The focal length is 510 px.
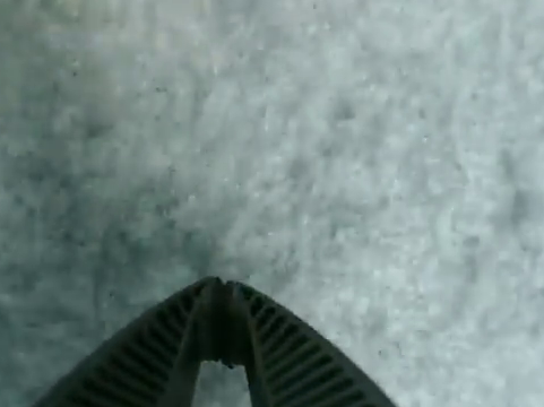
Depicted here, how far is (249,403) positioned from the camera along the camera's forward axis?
0.13 meters

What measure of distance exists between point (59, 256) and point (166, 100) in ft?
0.17

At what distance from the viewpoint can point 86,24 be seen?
143 mm

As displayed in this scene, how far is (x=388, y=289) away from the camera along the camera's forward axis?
5.36 inches

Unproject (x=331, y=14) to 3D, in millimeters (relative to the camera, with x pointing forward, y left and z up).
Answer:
(147, -17, 55)

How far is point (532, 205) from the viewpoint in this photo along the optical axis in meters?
0.14

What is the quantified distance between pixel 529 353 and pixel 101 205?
0.391ft

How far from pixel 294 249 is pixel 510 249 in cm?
5.8

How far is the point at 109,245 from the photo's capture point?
0.443 ft

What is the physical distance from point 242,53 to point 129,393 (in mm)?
95

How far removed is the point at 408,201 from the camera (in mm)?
140

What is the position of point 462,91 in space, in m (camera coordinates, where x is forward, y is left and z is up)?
(0.145, -0.053, 0.032)

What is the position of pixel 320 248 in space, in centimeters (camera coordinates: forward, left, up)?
(13.7, -1.3, -1.2)

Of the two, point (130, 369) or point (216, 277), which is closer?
point (130, 369)

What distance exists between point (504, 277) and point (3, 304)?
0.432ft

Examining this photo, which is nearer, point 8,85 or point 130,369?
point 130,369

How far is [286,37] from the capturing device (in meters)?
0.14

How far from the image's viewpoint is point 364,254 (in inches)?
5.40

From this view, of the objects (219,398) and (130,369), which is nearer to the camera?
(130,369)

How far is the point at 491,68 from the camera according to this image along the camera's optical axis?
0.15 m

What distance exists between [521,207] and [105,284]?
0.372 ft
